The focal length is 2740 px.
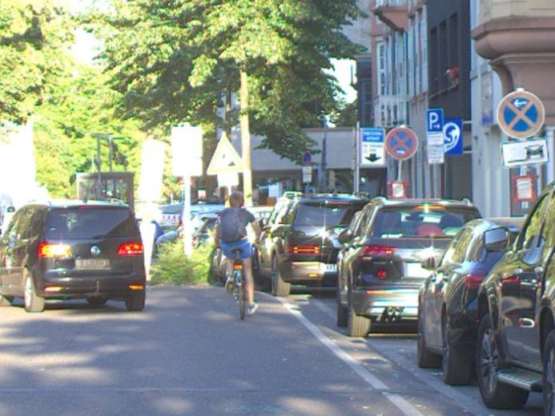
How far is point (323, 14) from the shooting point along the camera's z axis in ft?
183

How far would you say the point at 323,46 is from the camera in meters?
56.7

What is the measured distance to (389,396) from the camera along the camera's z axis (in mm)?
21771

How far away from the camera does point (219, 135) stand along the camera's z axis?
185 feet

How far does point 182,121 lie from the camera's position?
67633 mm

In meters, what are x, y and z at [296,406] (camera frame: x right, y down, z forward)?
(0.14, 1.46, 20.37)

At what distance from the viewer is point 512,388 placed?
67.5ft

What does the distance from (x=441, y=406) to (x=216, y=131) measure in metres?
36.1

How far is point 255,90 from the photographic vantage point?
66.9 meters

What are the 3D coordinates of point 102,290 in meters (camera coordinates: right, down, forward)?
(-2.54, 1.19, 39.83)

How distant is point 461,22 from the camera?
6755cm

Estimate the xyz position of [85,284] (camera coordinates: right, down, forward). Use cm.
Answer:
(-278, 110, 3960)

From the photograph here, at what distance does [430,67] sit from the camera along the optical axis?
78.6m
